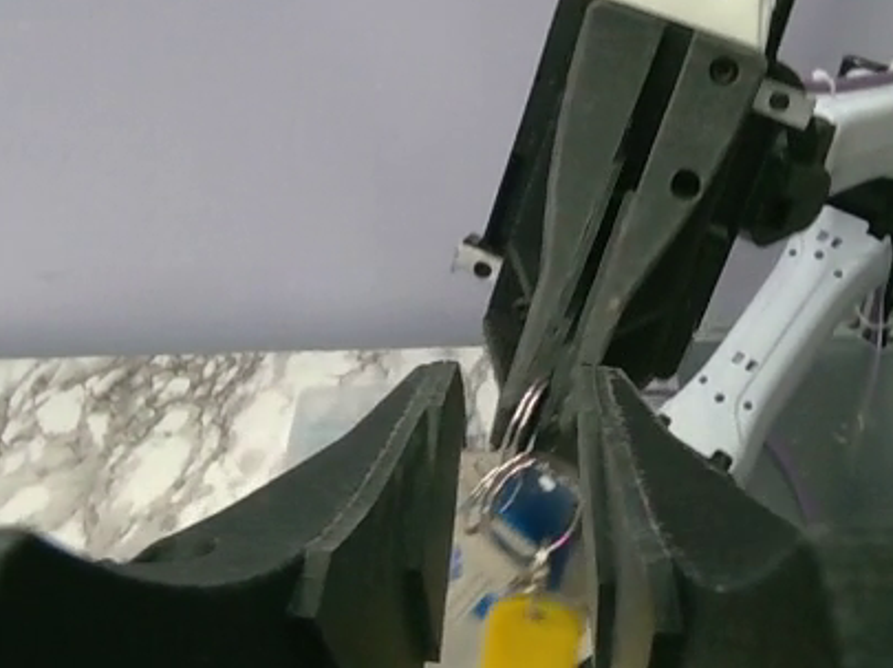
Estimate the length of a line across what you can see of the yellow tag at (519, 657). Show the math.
Real size ~ 2.1 cm
Opposite edges: (483, 652), (577, 666)
Apparent size = sqrt((577 - 483)**2 + (666 - 652)**2) = 95 px
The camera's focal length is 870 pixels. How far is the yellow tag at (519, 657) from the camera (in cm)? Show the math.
Distance = focal length * real size / apparent size = 870 * 2.1 / 95 = 19.2 cm
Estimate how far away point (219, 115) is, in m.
0.706
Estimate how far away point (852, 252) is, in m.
0.562
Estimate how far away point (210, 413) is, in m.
0.757
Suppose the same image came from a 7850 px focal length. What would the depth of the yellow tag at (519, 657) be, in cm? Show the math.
Distance = focal length * real size / apparent size = 7850 * 2.1 / 95 = 173.5 cm
